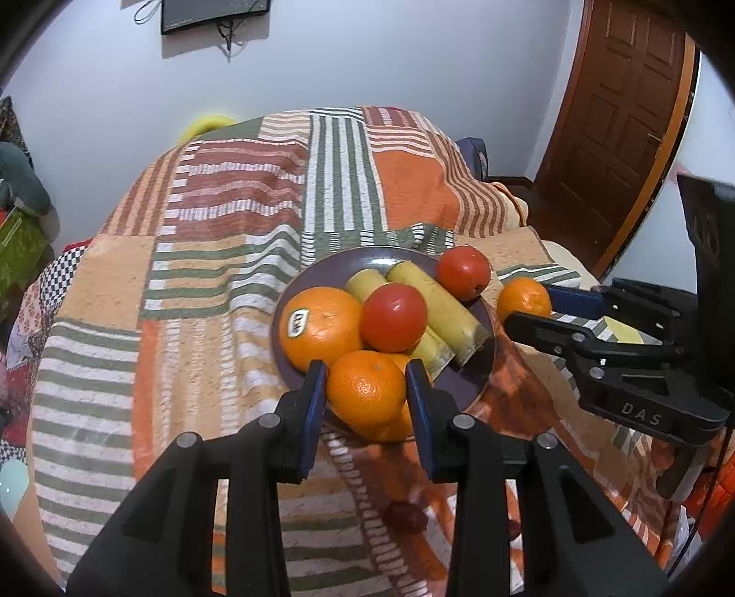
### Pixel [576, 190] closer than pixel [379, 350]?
no

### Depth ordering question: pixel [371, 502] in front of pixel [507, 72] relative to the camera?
yes

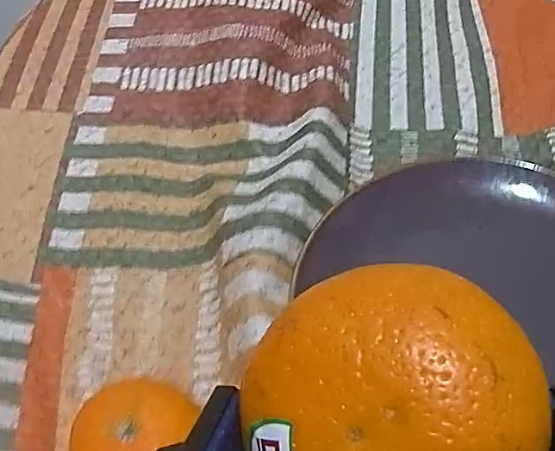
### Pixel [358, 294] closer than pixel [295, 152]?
yes

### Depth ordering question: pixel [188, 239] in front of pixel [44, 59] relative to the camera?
yes

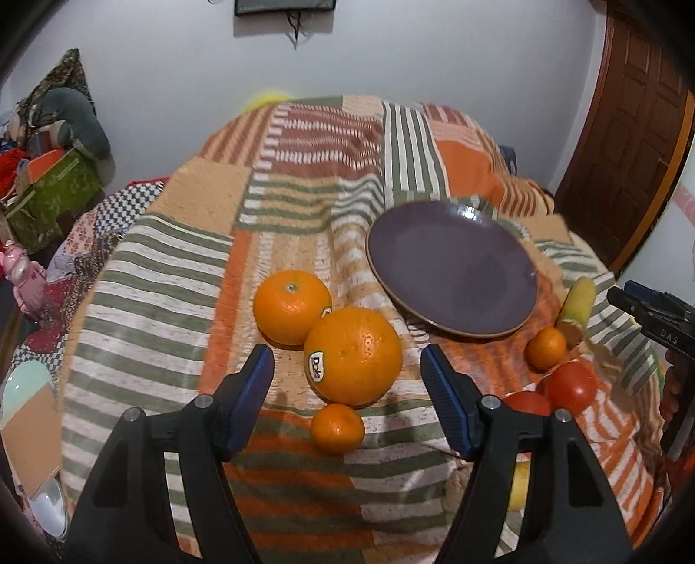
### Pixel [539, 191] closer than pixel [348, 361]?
no

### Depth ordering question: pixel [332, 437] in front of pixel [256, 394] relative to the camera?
no

